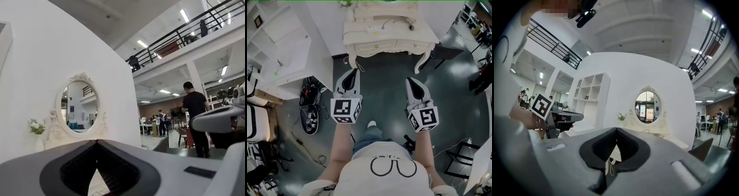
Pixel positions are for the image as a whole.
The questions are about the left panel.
Note to self: check how much farther the point at (150, 88) is from the camera than the point at (17, 22). In mm, please. No need to be exact.
around 4870 mm

Note to self: check how much farther the point at (64, 52) is from the camera than the point at (37, 56). In mm, please. No need to be exact.
around 242 mm

Note to self: check how much farther the point at (96, 125) is from the camera than the point at (71, 137). In mm, please. No need to be exact.
around 234 mm

Please report the distance between the lens and the point at (30, 9). In mm, please. No need to be exact.
around 609 mm

Based on this photo, what's the distance between the point at (64, 52) and the point at (30, 9)? In mm, please. No need to be exact.
around 863 mm

